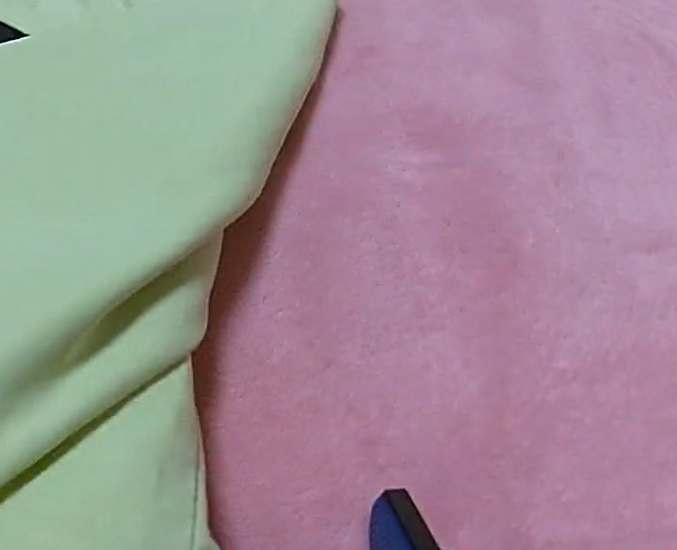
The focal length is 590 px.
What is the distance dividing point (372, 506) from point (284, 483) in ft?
0.07

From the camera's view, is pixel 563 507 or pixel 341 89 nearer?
pixel 563 507

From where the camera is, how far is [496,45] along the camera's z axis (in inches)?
8.20

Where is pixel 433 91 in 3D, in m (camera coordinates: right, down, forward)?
(0.034, -0.062, 0.191)

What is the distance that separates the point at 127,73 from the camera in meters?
0.18

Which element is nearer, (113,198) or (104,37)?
(113,198)

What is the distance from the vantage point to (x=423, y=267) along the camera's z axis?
153 millimetres

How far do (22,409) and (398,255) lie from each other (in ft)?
0.33

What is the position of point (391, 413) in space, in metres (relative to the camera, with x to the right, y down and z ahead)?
(0.013, 0.031, 0.131)

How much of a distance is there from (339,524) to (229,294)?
0.06 m

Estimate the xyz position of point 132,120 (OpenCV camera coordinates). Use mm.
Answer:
(-59, -48, 163)

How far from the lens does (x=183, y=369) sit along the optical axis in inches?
4.81

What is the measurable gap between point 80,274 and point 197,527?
0.06m

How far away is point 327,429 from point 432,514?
0.03m

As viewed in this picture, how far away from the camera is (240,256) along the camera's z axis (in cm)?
15.2

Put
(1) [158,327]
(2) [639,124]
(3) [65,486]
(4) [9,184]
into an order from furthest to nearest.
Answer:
(2) [639,124]
(4) [9,184]
(1) [158,327]
(3) [65,486]

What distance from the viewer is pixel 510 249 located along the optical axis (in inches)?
6.17

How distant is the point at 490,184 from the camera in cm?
16.9

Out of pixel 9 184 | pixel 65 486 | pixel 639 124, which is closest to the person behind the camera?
pixel 65 486

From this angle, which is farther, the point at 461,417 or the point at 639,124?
the point at 639,124

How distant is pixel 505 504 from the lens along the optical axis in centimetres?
12.0

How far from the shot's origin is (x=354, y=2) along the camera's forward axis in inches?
8.73

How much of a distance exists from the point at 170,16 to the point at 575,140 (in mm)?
148
